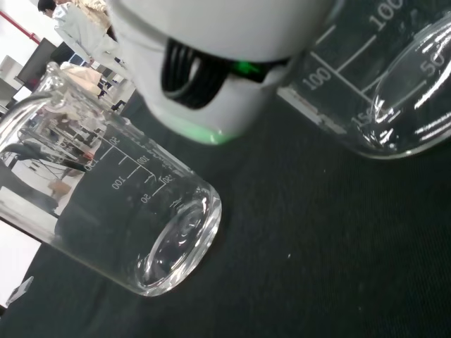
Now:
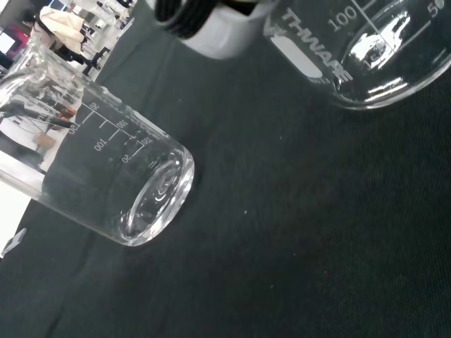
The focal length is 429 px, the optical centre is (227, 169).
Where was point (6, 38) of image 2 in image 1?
[26, 91]
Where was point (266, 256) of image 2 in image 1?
[320, 310]
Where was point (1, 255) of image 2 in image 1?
[6, 306]
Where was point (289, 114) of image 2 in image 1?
[334, 145]
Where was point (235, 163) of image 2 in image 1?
[270, 200]
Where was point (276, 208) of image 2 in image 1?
[328, 251]
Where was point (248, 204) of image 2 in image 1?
[290, 247]
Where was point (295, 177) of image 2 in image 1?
[349, 213]
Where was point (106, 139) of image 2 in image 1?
[125, 177]
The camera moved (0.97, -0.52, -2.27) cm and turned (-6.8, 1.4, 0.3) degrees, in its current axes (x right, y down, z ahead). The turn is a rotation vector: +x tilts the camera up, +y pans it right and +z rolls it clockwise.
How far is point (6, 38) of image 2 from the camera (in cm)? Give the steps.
In image 1: (26, 91)
Lens distortion: small
Without the rotation = (26, 91) rotated by (6.8, -1.4, -0.3) degrees = (6, 37)
Shift in y = 37 - 38 = -1 px, too small to triangulate
Estimated depth: about 503.6 cm
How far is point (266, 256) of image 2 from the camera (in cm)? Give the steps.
In image 1: (320, 310)
Lens distortion: small
Without the rotation = (320, 310) rotated by (6.8, -1.4, -0.3) degrees = (307, 254)
Shift in x = 307 - 266 = 41 px
Pixels from centre = 307 - 227 = 80 px
Depth = (focal length * move right - pixels from centre * move ahead) / shift = (429 * 0.97 - 80 * (-2.27)) / 41 = (416.13 - (-181.6)) / 41 = 597.73 / 41 = 14.6 cm
